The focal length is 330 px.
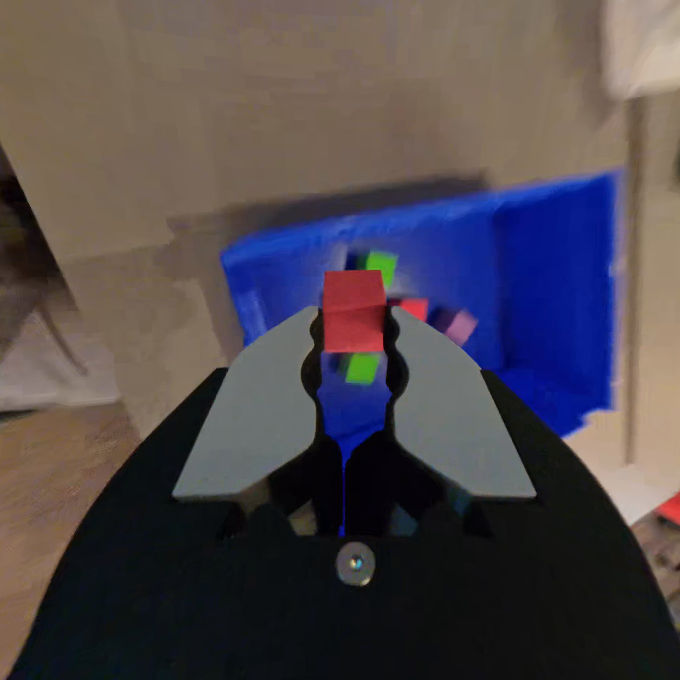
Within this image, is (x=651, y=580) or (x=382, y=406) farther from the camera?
(x=382, y=406)

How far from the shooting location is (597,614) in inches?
1.78

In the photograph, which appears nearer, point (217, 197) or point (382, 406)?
point (217, 197)

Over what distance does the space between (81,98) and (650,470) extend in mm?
839

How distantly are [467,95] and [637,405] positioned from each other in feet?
1.65

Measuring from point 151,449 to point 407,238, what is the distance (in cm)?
27.9

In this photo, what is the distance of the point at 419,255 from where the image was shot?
1.023ft

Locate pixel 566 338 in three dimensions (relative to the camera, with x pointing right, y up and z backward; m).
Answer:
(0.223, 0.003, -0.316)

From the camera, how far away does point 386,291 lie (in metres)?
0.31

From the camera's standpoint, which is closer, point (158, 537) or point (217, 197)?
point (158, 537)

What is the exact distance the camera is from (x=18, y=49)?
0.20 metres

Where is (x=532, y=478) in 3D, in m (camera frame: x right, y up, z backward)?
(0.039, -0.027, -0.065)

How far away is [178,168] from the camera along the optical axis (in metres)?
0.24

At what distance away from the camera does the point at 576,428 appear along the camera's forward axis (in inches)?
11.27

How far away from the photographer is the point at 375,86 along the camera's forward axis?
0.879ft

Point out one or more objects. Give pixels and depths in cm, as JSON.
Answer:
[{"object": "red cube", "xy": [353, 312], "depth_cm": 13.1}, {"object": "blue bin", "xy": [561, 280], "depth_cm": 30.2}, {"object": "purple cube", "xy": [459, 325], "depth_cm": 31.2}, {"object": "beige table", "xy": [258, 86], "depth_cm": 24.2}]

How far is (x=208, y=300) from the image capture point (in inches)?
10.32

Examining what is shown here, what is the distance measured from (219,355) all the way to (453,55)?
328 mm
